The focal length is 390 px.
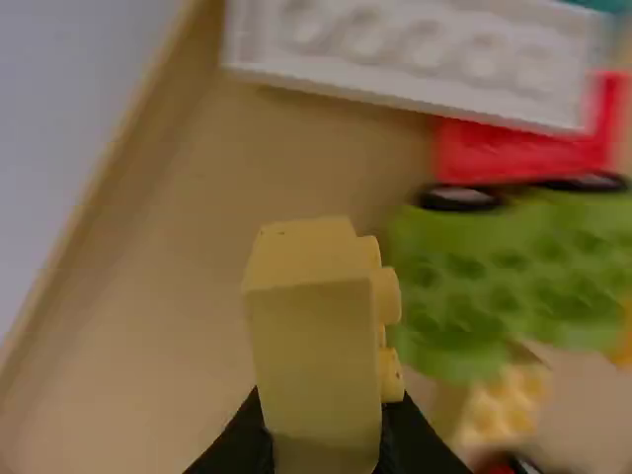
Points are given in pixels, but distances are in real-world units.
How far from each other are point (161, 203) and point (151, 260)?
0.061 ft

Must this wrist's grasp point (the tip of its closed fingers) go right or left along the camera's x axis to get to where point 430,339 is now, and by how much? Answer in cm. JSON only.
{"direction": "right", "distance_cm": 3.4}

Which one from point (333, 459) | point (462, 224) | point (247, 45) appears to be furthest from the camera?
point (462, 224)

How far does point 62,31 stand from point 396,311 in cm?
11.0

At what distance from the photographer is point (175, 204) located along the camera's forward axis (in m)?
0.12

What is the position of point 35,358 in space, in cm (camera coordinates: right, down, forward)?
(-9.1, 3.7, 12.0)

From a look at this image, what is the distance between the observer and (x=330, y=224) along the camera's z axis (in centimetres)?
7.9

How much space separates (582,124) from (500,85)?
1.25 inches

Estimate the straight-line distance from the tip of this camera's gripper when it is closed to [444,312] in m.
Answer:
0.05

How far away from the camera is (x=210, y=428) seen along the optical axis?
147mm

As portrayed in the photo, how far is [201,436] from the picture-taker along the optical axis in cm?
14.7

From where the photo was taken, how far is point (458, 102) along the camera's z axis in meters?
0.11

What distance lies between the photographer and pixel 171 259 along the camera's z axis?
0.406 ft

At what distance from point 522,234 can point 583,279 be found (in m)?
0.03

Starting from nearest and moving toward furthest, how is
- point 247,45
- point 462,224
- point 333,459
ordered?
point 333,459, point 247,45, point 462,224

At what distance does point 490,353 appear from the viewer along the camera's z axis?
126 millimetres

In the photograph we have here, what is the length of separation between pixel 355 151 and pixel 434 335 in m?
0.07

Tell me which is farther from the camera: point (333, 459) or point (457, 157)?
point (457, 157)

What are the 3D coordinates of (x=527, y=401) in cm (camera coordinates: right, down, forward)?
(8.2, 6.5, 15.5)

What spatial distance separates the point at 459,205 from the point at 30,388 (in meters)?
0.15

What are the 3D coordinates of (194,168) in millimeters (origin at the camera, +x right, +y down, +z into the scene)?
(-40, -22, 117)

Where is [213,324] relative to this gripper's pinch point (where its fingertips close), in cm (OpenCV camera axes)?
(-3.9, -0.5, 4.0)

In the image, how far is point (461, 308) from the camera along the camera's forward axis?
125 mm

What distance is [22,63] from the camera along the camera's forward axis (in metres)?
0.10

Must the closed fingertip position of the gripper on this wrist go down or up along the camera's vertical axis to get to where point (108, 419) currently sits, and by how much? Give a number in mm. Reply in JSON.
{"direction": "down", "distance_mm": 29}

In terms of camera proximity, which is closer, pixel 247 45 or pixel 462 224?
pixel 247 45
